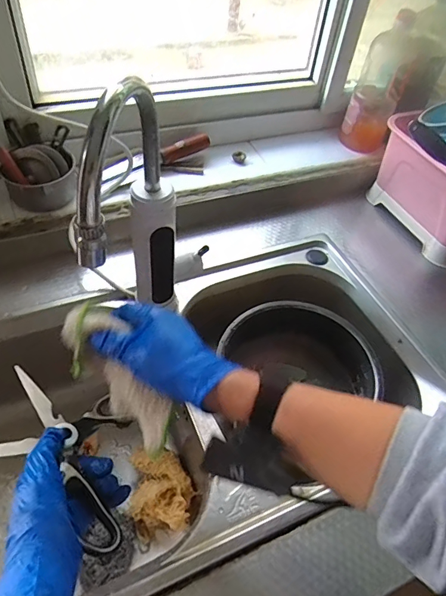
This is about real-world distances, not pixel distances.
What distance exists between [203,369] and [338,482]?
0.134 metres

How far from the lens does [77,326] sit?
40.4 centimetres

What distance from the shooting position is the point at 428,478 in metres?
0.288

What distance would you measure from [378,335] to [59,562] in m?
0.526

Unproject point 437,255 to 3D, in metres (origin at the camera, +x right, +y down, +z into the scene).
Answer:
(0.374, -0.074, 0.755)

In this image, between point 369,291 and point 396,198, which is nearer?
point 369,291

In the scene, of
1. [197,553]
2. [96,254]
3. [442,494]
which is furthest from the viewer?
[197,553]

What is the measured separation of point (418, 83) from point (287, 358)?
22.40 inches

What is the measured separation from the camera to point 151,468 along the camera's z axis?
0.649 m

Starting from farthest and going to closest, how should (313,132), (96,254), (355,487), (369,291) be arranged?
1. (313,132)
2. (369,291)
3. (96,254)
4. (355,487)

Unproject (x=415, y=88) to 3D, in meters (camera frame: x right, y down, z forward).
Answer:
(0.366, -0.398, 0.824)

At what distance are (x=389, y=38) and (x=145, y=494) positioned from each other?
0.850 m

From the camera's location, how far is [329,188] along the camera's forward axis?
85.2 cm

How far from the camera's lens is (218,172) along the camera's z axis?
78.7 cm

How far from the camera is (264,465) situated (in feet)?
1.059

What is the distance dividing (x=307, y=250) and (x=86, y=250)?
1.607 ft

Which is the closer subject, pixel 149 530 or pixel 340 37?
pixel 149 530

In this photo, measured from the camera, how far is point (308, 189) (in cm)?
85.0

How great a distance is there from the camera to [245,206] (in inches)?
35.62

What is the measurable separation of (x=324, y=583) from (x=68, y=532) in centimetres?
26.6

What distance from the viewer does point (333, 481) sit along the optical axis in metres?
0.330

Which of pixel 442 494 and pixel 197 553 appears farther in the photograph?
pixel 197 553

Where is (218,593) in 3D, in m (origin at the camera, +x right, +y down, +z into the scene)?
(-0.004, 0.292, 0.429)
